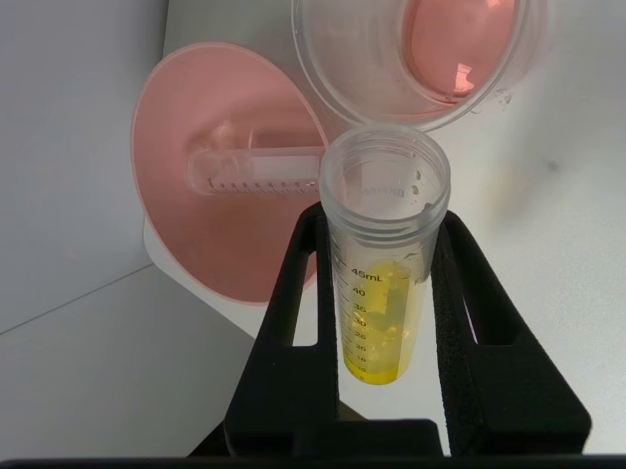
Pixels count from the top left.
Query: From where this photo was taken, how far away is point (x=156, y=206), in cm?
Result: About 28.6 centimetres
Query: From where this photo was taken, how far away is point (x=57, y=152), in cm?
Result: About 30.3 centimetres
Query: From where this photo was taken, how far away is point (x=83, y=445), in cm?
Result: About 48.2 centimetres
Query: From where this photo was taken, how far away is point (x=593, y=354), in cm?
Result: About 23.7 centimetres
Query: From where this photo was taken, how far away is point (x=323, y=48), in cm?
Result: About 15.9 centimetres
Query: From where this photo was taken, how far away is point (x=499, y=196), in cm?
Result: About 23.5 centimetres
